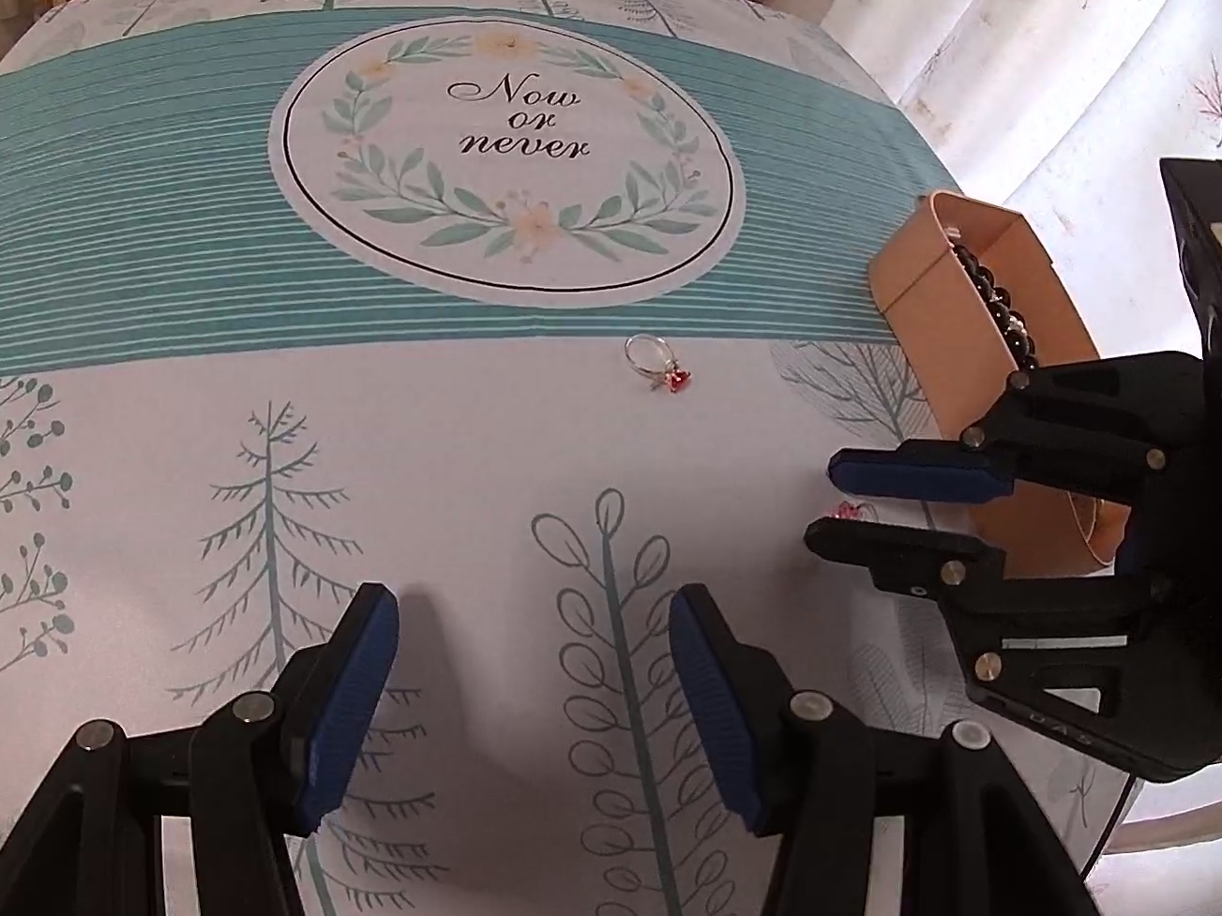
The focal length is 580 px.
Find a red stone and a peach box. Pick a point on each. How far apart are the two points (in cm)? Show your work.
Red stone: pixel (659, 366), depth ≈ 17.7 cm
Peach box: pixel (921, 287), depth ≈ 19.3 cm
Gap across the image ≈ 12.6 cm
Depth gap = 19.3 − 17.7 = 1.6 cm
Total distance = √(gap across the image² + depth gap²) = √(12.6² + 1.6²) = 12.7 cm
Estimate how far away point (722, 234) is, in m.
0.21
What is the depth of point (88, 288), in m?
0.15
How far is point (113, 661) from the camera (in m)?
0.11
